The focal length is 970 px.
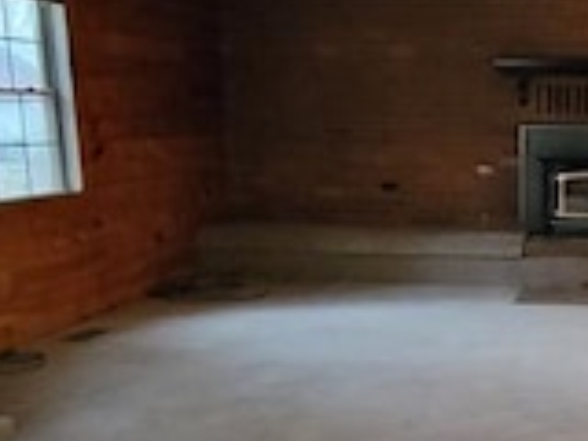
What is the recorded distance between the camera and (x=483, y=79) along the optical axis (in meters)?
7.01

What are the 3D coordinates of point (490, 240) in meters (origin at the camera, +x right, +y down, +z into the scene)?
(1.34, 0.13, 6.58)

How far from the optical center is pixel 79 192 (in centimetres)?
605

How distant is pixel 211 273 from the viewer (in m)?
7.14

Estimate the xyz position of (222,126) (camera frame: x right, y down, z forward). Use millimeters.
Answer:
(-432, -681, 7718)

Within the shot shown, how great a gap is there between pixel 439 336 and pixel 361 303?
1.05m

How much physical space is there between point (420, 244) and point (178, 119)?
5.95 ft

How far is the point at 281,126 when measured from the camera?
7.62m

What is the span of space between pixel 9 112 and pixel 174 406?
2217 mm

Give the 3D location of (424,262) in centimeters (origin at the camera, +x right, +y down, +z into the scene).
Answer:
(89, 28, 661)

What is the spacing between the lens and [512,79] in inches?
273

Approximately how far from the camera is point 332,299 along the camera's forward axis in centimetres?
623

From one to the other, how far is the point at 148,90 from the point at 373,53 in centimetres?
157

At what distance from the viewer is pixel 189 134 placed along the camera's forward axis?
23.8 feet

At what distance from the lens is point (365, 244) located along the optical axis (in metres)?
6.76

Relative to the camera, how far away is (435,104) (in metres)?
7.16

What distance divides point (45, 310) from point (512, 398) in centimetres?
279
